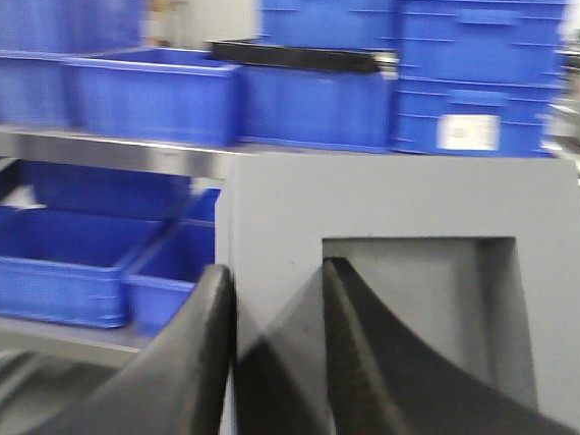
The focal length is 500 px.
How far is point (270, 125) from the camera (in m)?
1.049
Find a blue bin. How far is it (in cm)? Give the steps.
Position in the image: (149, 94)
Edge pixels: (74, 87), (239, 101)
Apparent size = √((239 - 74)² + (101 - 87)²) = 166 px
Physical size ≈ 34.3 cm
Depth = focal length × physical size / apparent size = 500 × 34.3 / 166 = 103.3 cm
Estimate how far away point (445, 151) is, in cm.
98.5
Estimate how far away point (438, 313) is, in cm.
14.0
